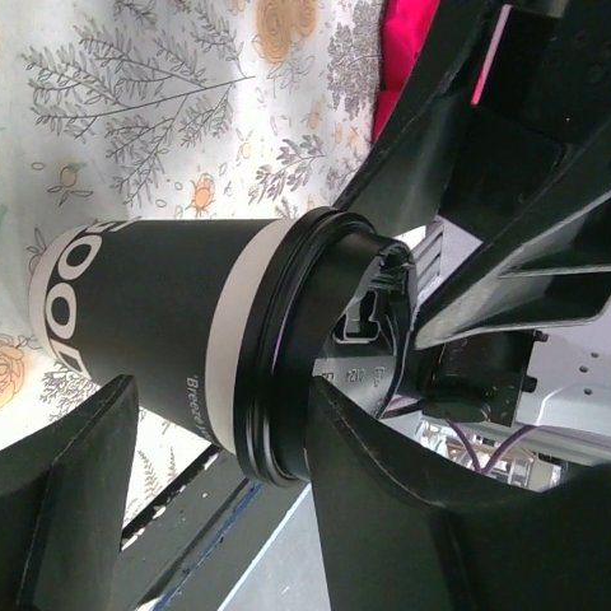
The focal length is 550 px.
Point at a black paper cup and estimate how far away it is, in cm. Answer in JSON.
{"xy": [220, 308], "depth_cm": 15.0}
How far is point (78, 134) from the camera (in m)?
0.215
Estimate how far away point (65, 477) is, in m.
0.080
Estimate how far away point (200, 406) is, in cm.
15.5
